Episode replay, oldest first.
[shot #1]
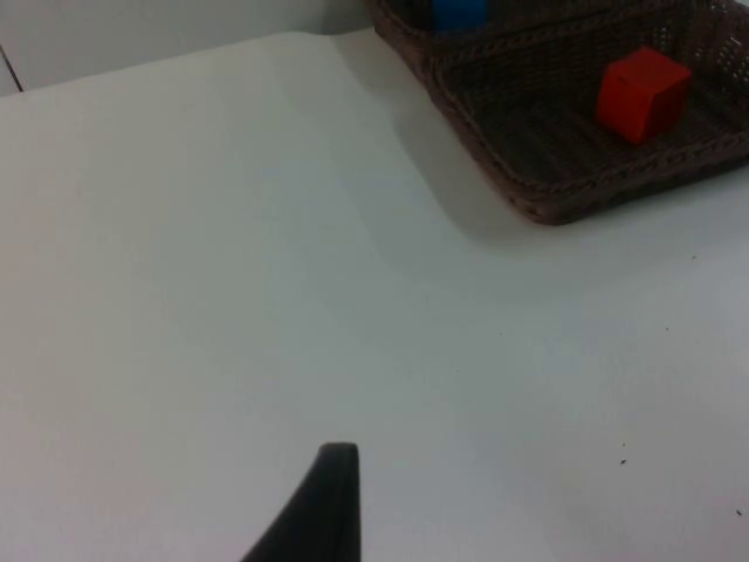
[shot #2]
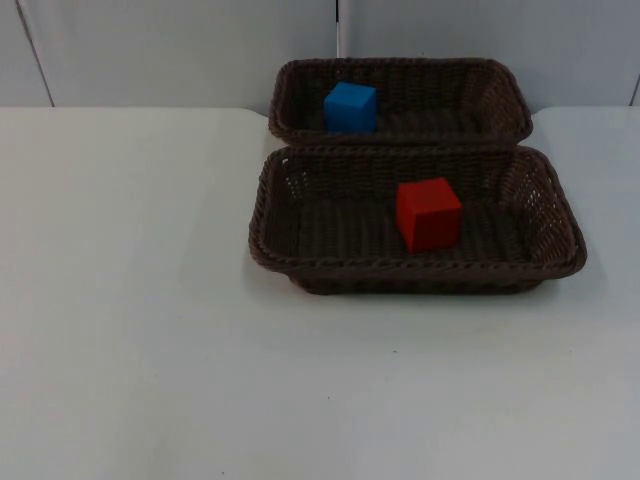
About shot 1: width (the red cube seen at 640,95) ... 70 millimetres
